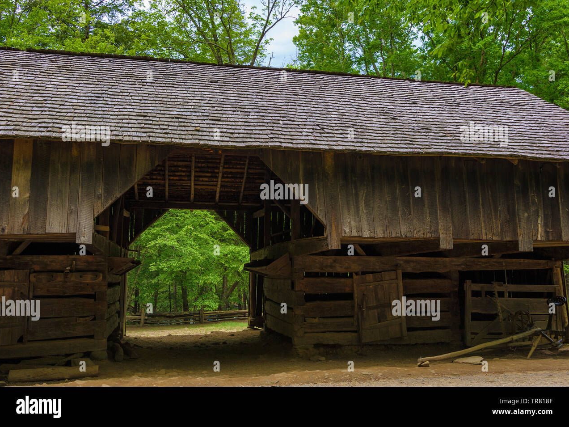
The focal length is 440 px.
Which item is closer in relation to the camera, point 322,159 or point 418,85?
point 322,159

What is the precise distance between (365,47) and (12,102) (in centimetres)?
1916

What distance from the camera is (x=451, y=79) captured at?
22.0 meters

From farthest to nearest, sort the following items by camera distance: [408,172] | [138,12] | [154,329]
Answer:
1. [138,12]
2. [154,329]
3. [408,172]

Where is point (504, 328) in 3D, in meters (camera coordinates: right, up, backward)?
(5.54, -2.90, -11.09)

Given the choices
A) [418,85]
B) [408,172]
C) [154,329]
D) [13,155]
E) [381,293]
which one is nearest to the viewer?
[13,155]

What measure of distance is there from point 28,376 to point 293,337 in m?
5.26

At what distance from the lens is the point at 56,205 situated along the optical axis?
7.53 metres

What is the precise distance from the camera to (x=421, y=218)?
28.7ft

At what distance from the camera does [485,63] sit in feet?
66.1

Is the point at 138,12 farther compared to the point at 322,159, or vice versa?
the point at 138,12

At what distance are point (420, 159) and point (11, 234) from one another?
766cm

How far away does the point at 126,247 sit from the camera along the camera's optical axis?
13.8m

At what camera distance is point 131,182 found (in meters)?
7.79

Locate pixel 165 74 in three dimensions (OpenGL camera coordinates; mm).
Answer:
(-2883, 3370, -10694)

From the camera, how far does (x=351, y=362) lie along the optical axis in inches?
331

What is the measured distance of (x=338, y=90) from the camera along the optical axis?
11.2 m

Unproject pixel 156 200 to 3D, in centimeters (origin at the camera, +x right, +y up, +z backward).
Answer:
(-390, 39, -1341)

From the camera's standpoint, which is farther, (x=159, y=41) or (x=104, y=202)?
(x=159, y=41)

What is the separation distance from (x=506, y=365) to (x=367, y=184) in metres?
4.46

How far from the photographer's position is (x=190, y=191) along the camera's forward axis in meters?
13.3

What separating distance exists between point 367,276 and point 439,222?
249 centimetres

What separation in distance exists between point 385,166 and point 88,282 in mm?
6591
